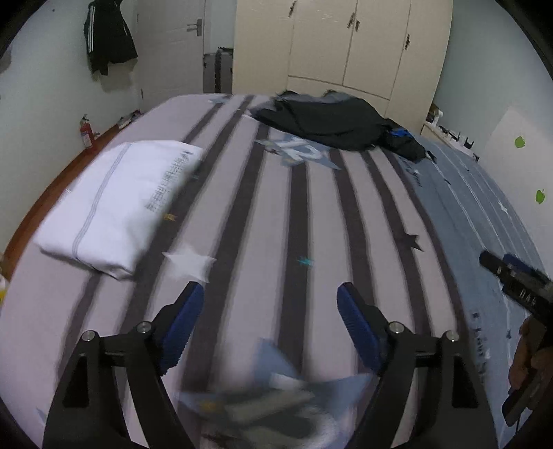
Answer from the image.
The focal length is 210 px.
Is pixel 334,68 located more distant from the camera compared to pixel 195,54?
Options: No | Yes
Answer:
No
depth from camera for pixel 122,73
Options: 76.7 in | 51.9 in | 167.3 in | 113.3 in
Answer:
51.9 in
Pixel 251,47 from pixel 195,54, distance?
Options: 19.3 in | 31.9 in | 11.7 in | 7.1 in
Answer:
31.9 in
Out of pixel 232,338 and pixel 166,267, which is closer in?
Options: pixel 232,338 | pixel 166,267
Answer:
pixel 232,338
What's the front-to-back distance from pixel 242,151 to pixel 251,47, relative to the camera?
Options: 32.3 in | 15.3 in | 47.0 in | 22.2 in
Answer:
22.2 in
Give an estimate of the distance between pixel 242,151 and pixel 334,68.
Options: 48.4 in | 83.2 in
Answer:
48.4 in
